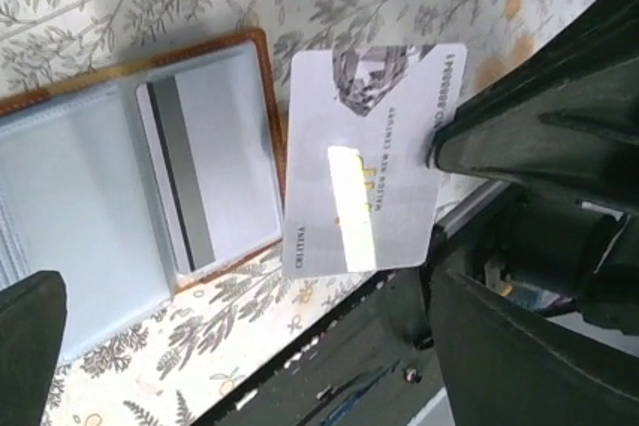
- Does moving the whitish-grey credit card at (373,91) leftward, as the camera sees it, eat into the gap between it and the wallet?
- yes
- To make space for a caption beside the whitish-grey credit card at (373,91), away from the wallet, should the image be padded on the right or left edge?
- right
